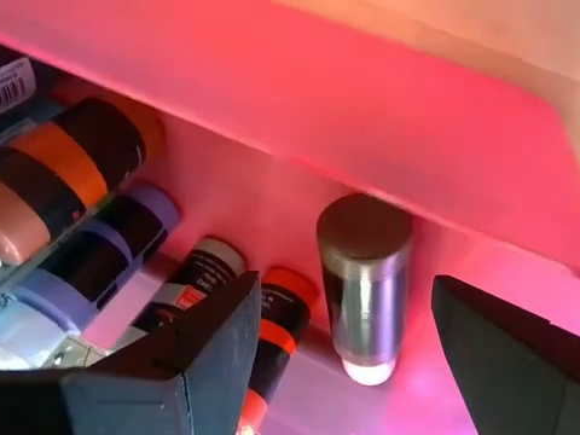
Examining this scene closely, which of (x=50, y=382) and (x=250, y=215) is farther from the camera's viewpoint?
(x=250, y=215)

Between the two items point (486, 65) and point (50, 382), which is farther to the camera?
point (486, 65)

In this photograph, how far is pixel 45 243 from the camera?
13.8 centimetres

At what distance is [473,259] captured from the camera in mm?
143

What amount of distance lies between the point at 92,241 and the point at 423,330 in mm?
158

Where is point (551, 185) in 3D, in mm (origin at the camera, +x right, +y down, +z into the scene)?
(49, -6, 70)

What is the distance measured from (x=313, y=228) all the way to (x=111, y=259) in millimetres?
92

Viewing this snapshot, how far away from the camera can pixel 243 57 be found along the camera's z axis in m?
0.085

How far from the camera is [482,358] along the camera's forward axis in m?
0.078

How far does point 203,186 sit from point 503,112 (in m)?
0.136

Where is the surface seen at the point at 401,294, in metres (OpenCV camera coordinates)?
(0.044, 0.030, 0.152)

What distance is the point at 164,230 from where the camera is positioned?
0.207m

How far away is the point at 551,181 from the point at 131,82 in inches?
3.11

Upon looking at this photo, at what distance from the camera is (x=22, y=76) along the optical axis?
0.147 m

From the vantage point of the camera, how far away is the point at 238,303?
8.5 cm

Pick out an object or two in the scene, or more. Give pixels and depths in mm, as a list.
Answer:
- silver bottle (364, 288): 143 mm
- tray (503, 133): 81 mm

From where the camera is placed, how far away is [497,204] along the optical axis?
0.062m

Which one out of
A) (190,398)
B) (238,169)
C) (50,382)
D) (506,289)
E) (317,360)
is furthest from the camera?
(317,360)
